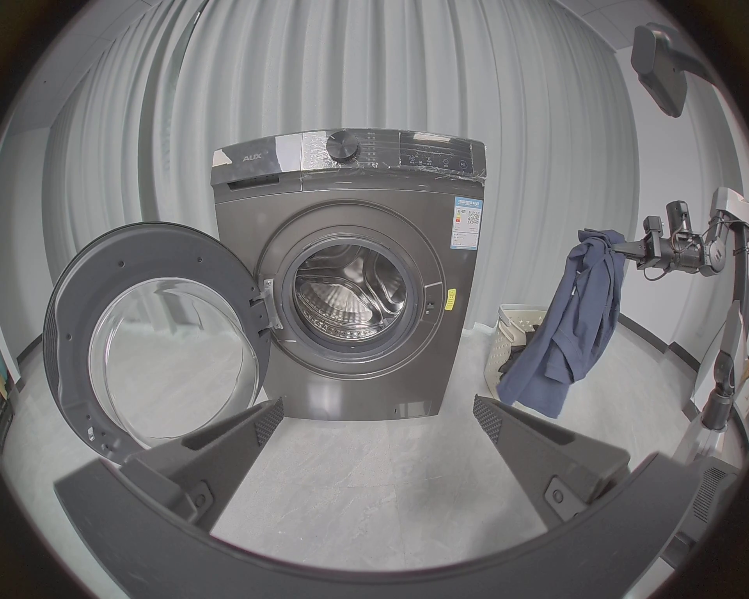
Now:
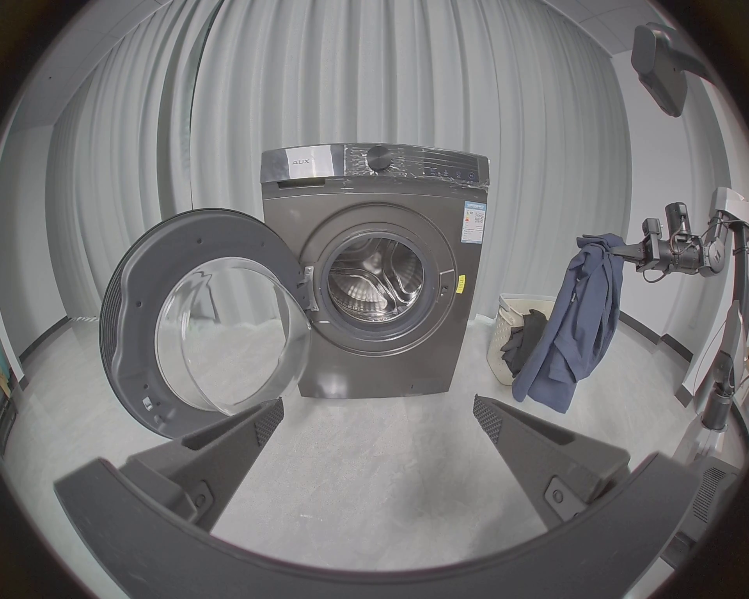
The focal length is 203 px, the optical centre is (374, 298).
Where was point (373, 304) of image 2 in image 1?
[357, 315]
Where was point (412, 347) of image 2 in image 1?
[396, 369]
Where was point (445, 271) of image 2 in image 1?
[431, 283]
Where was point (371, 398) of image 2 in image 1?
[351, 420]
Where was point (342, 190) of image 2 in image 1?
[300, 187]
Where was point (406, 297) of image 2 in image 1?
[393, 308]
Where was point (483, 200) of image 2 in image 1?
[479, 196]
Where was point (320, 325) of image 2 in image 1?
[287, 344]
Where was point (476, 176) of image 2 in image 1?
[468, 165]
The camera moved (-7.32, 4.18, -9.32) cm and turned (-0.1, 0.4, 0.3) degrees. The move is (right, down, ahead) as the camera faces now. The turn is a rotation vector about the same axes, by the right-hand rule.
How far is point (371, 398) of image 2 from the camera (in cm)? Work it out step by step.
Same point in image 1: (351, 420)
Lens distortion: too large to triangulate
Depth by eye ~ 75.4 cm
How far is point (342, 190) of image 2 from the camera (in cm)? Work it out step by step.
Same point in image 1: (300, 187)
Lens distortion: too large to triangulate
Depth by eye ~ 44.9 cm
